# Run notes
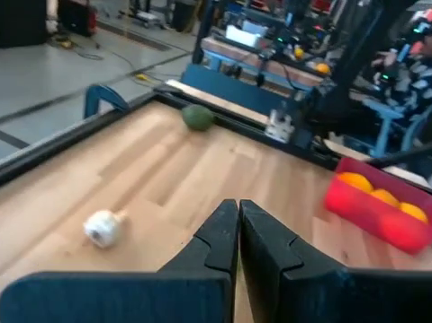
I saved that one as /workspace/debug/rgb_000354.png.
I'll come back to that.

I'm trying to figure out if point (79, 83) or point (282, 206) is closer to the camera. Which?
Pretty sure it's point (282, 206).
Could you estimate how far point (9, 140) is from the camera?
Point (9, 140) sits about 1.78 m away.
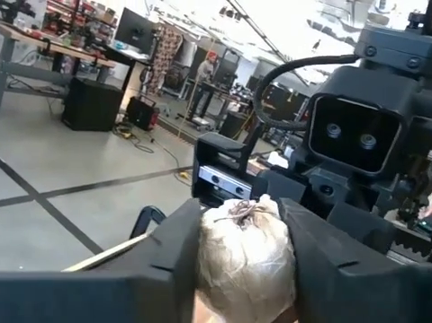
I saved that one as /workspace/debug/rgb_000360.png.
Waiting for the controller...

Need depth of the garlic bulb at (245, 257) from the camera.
0.09 m.
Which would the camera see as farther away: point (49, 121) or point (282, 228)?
Point (49, 121) lies farther out.
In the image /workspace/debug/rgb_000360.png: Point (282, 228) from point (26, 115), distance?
Estimated: 3.86 m.
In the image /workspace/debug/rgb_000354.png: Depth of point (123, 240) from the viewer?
0.35 m or so.
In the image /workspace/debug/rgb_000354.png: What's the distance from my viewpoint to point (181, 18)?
That's 5.72 m.
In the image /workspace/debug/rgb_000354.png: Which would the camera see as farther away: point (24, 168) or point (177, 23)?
Point (177, 23) is farther.
